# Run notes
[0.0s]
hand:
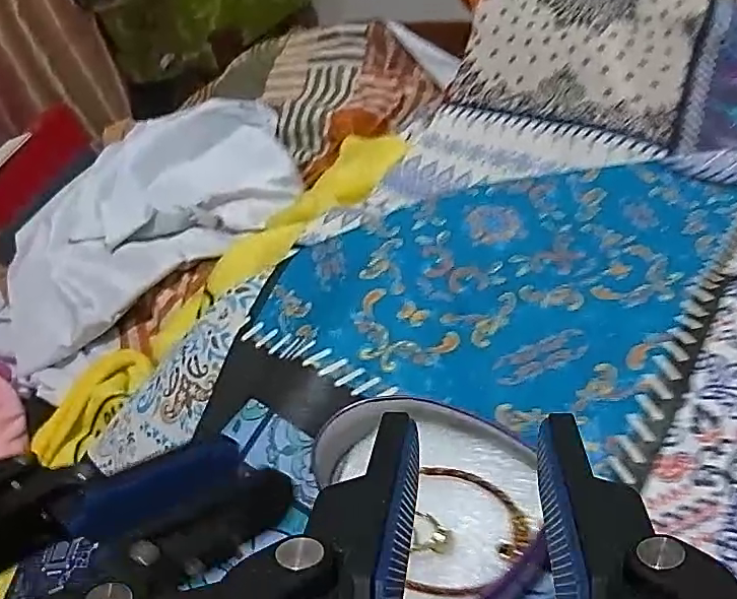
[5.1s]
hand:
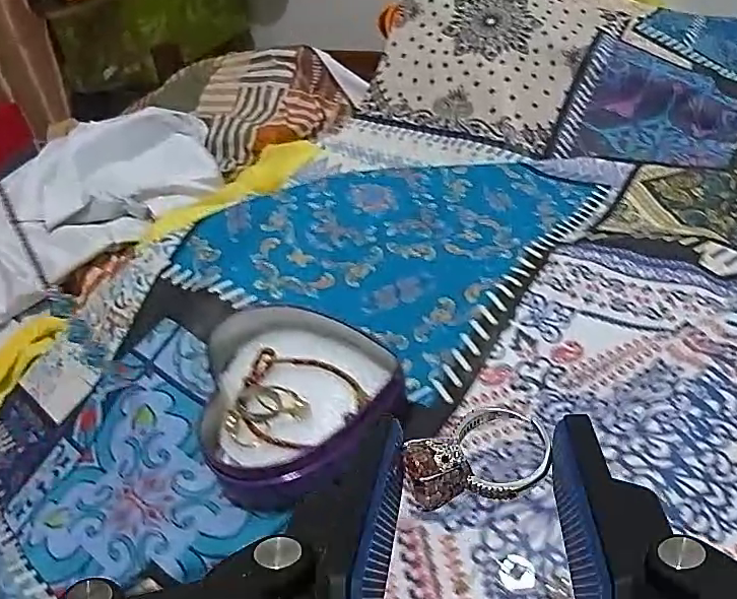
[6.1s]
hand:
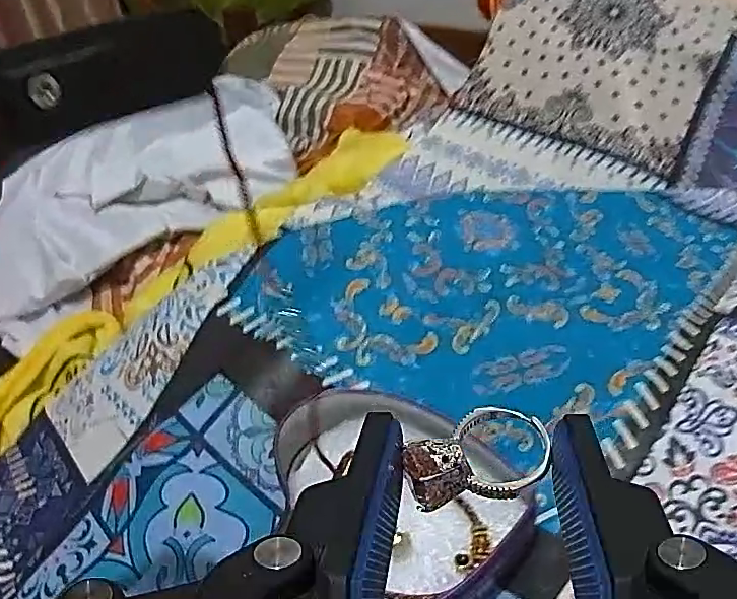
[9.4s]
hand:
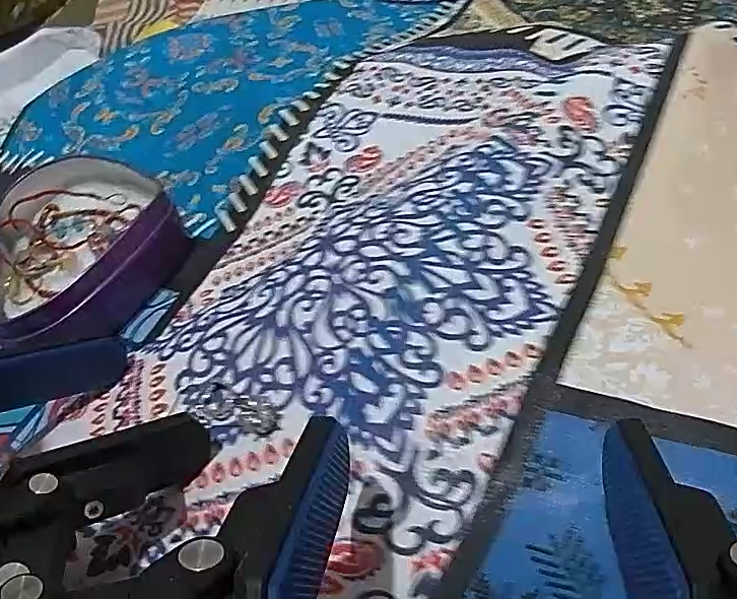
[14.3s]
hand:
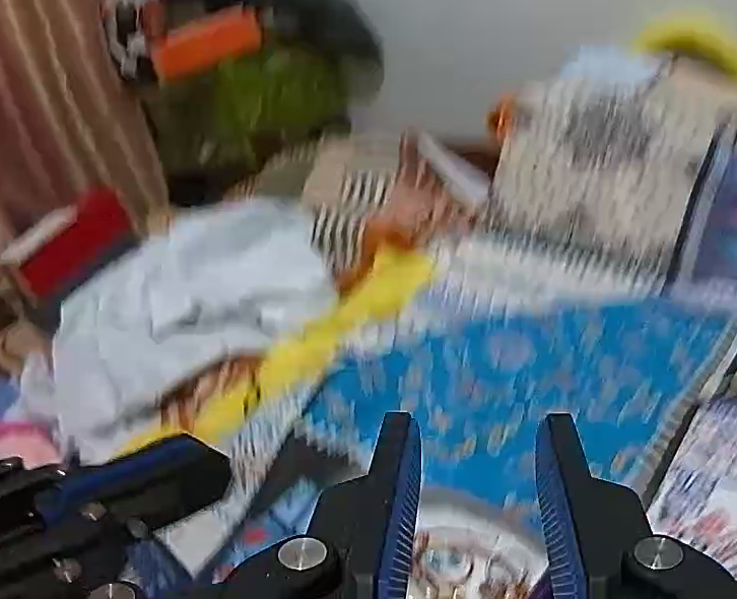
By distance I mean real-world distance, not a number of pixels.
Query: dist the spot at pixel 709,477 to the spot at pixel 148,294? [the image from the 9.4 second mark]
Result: approx 0.222 meters
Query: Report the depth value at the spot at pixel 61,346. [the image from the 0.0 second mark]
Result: Close to 0.663 meters.
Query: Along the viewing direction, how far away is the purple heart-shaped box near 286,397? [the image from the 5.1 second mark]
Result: The camera is 0.295 meters from the purple heart-shaped box near 286,397.
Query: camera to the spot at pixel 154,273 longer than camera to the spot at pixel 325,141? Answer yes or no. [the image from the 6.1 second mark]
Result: No.
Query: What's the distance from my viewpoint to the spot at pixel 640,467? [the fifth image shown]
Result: I'd estimate 0.312 meters.
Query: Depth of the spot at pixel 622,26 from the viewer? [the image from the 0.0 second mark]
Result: Maybe 0.484 meters.
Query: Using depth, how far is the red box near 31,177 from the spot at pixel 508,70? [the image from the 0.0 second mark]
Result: I'd say 0.917 meters.
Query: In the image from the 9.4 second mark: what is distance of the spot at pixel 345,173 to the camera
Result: That's 0.276 meters.
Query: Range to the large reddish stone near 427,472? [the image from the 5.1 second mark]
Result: 0.154 meters from the camera.
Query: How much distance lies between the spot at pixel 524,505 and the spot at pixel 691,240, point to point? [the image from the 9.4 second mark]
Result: Just about 0.098 meters.
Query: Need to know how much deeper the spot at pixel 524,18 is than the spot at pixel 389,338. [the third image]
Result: About 0.256 meters further away.
